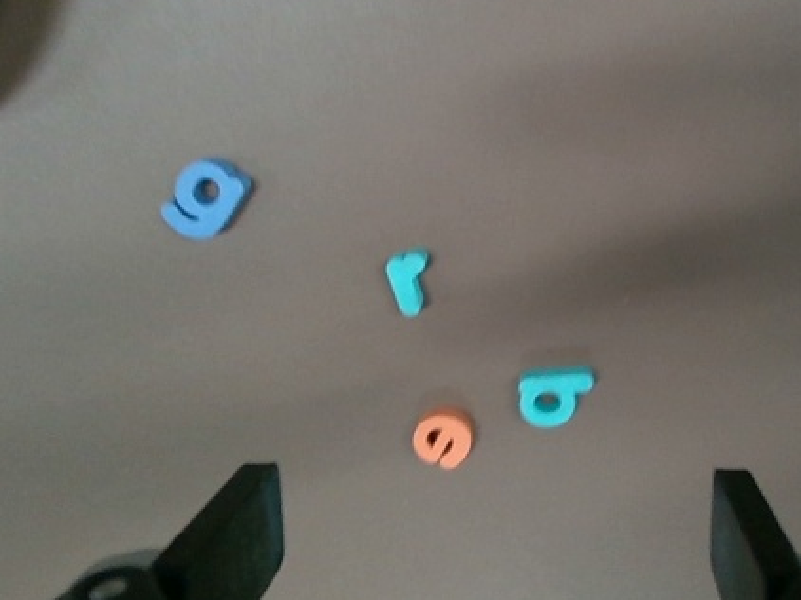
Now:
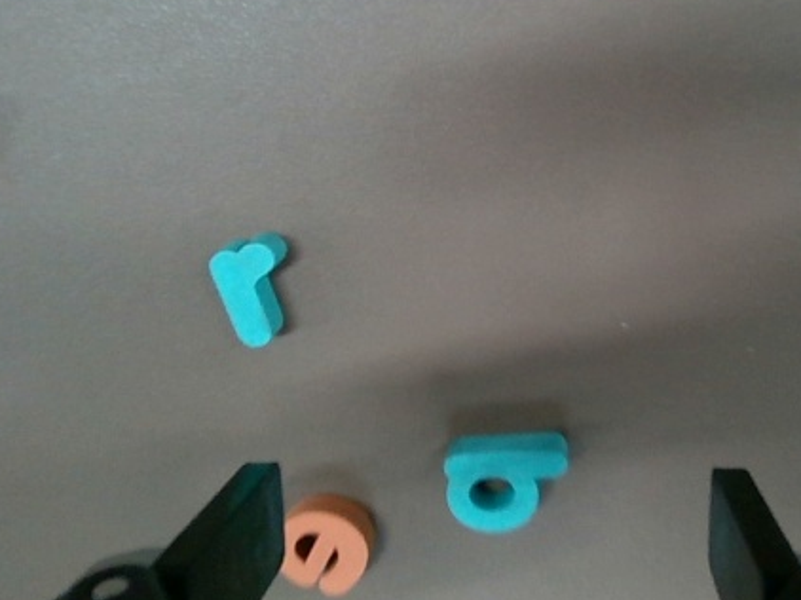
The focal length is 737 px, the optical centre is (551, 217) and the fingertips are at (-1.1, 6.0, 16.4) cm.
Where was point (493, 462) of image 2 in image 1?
[547, 383]
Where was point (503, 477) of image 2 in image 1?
[554, 392]
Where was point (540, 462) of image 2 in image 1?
[576, 382]
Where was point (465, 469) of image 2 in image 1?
[531, 388]
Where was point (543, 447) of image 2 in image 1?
[578, 373]
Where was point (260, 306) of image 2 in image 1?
[415, 292]
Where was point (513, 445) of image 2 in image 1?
[560, 373]
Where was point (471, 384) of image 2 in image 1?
[535, 336]
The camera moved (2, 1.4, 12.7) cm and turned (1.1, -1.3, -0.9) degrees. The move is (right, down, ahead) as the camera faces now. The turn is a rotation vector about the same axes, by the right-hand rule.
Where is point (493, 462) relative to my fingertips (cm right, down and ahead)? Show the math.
Match in image 1: (547, 383)
Lens distortion: small
Corrected for the turn = (547, 383) rotated by (-1.1, 1.3, 0.9) degrees = (561, 398)
Parallax in x = 561 - 493 = 68 px
Pixels from centre = 561 - 551 = 10 px
Depth = (focal length × move right - pixels from centre × move ahead) / parallax = (737 × 2 - 10 × 12.7) / 68 = (1474 - 127) / 68 = 1347 / 68 = 19.8 cm
Right of the camera = (x - centre x) × depth / focal length = (493 - 551) × 19.8 / 737 = -1.6 cm
Down from the camera = (y - centre y) × depth / focal length = (462 - 217) × 19.8 / 737 = 6.6 cm
From the fingertips = (right, down, depth) - fingertips = (-1.6, 6.6, 19.8) - (-1.1, 6.0, 16.4) = (-0.5, 0.6, 3.4) cm
Between the fingers? no
